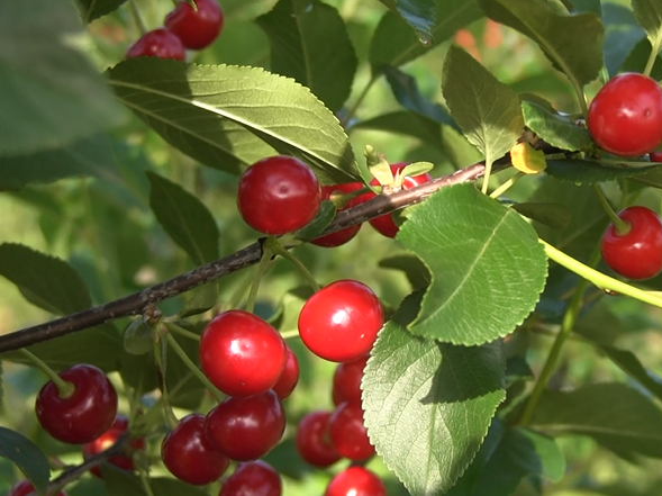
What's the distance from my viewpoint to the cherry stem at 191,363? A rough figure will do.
298 millimetres
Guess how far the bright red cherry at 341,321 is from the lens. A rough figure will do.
280 millimetres
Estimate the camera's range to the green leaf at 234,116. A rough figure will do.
286 millimetres
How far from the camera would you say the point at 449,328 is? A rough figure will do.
235 millimetres
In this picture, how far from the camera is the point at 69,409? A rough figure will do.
312 millimetres
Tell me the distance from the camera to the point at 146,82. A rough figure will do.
284 millimetres
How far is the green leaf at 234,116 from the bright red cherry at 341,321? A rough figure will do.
50 millimetres
